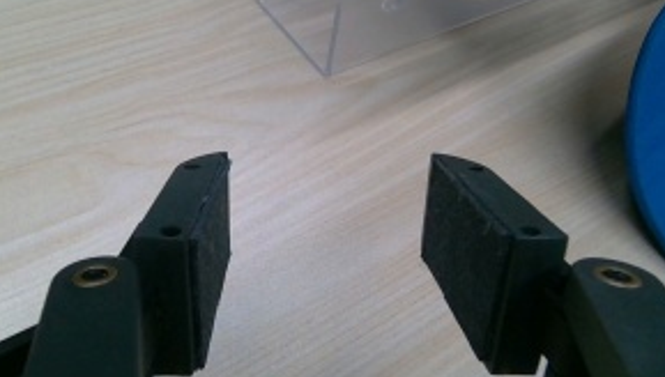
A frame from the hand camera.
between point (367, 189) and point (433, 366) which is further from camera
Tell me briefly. It would be point (367, 189).
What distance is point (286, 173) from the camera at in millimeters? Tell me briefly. I'd say 191mm.
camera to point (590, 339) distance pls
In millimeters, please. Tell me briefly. Somewhere near 67mm.
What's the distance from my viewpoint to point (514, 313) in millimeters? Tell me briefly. 84mm or so.
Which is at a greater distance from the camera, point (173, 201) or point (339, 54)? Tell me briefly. My answer is point (339, 54).
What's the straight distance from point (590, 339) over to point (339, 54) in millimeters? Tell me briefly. Best guess: 172mm.
